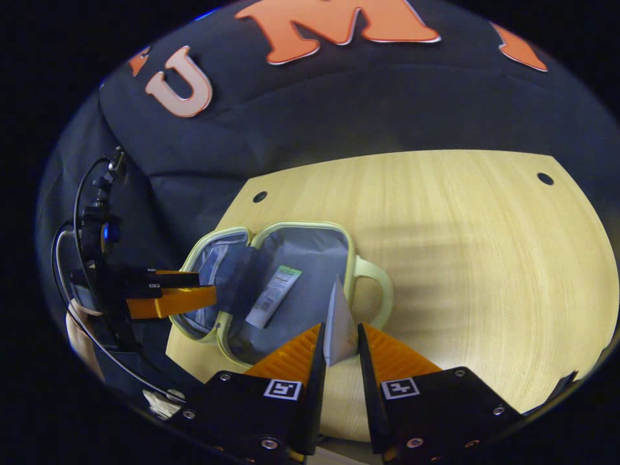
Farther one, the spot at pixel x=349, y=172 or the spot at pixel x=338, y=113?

spot at pixel x=349, y=172

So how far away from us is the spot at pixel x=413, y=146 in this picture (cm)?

46.5

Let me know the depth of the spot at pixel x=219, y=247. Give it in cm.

50.0

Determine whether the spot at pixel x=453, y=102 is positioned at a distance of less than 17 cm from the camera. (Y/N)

N

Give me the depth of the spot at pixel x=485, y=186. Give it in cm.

33.2

